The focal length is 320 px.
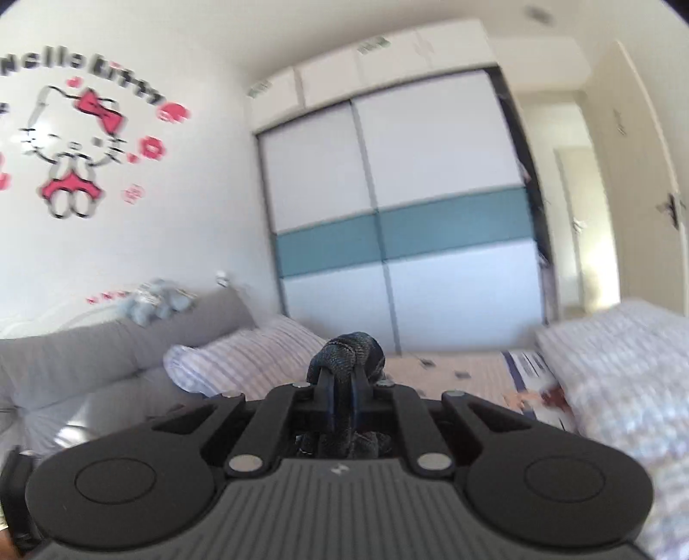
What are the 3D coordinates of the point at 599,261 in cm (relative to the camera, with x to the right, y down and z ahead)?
(285.5, -33.9, 264.9)

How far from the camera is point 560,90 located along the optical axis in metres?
1.66

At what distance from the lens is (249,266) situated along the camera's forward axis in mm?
1865

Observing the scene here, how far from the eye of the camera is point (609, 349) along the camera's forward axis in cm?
67.8

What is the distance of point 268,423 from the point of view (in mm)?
71

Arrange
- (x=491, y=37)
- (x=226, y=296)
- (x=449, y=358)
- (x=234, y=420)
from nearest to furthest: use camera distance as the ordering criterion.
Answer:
(x=234, y=420)
(x=449, y=358)
(x=226, y=296)
(x=491, y=37)

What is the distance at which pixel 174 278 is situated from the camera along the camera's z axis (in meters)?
1.33

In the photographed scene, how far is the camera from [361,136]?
5.855ft

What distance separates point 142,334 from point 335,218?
131.7 cm

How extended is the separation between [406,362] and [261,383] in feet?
2.11

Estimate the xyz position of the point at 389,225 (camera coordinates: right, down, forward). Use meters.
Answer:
(0.287, -0.384, 1.794)

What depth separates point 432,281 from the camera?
1.74 meters

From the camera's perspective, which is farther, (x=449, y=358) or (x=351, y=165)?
(x=351, y=165)

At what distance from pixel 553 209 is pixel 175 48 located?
12.129 ft

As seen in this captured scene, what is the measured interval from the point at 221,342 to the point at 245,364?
15.3 cm

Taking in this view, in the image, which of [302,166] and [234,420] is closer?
[234,420]

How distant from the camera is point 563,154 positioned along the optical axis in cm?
266.6

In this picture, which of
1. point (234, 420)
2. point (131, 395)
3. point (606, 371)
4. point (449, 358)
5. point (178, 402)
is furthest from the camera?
point (449, 358)

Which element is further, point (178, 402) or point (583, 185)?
point (583, 185)

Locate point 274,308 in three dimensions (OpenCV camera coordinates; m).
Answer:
(-0.425, 0.104, 2.057)

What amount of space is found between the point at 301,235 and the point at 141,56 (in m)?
1.51

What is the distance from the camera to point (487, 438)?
0.198 ft

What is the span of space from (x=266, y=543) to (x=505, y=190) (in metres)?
1.84
